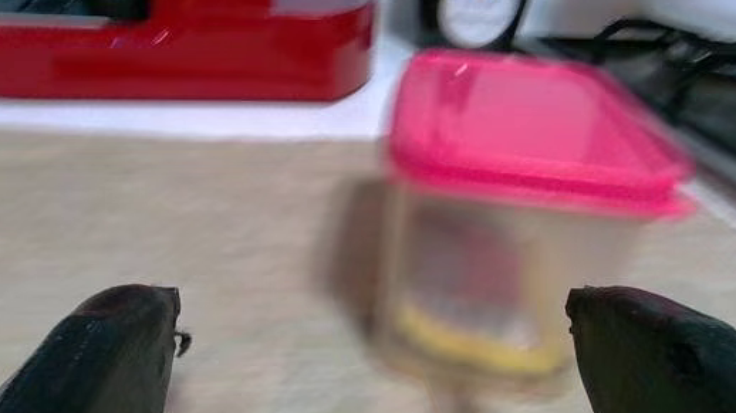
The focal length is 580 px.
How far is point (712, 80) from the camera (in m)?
0.38
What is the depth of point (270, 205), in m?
0.22
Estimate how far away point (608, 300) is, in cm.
9.2
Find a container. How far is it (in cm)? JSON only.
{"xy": [529, 168], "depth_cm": 11.2}
